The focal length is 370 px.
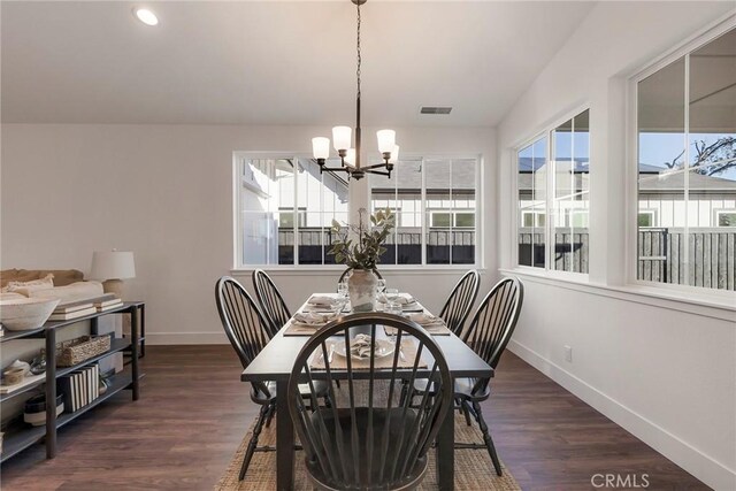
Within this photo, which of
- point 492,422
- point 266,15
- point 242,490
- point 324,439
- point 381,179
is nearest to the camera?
point 324,439

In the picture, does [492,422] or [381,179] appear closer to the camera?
[492,422]

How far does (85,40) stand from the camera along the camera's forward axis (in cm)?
305

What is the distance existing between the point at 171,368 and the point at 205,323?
817mm

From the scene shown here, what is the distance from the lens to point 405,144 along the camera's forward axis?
4.27 metres

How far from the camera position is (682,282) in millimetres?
2082

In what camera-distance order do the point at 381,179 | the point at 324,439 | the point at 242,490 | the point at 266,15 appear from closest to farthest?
1. the point at 324,439
2. the point at 242,490
3. the point at 266,15
4. the point at 381,179

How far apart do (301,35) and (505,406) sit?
3288 mm

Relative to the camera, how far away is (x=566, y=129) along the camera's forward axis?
318cm

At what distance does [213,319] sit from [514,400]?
3.24 m

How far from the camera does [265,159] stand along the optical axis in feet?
14.4

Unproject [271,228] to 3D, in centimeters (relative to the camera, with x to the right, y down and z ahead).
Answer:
(-116, -21, 442)

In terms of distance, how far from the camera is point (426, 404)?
1.20m

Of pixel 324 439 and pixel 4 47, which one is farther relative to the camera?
pixel 4 47

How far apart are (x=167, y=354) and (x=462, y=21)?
417 cm

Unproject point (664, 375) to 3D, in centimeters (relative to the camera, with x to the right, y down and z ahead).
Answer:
(164, 72, 203)

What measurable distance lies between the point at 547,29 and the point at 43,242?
550 cm

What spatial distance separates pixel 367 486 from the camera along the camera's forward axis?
117 centimetres

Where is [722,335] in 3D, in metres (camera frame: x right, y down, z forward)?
(1.66, 0.42, 1.71)

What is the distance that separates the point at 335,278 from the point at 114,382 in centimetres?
224

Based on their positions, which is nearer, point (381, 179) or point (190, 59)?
point (190, 59)

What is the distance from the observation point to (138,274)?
4.15 meters

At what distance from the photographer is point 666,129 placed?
7.23 ft
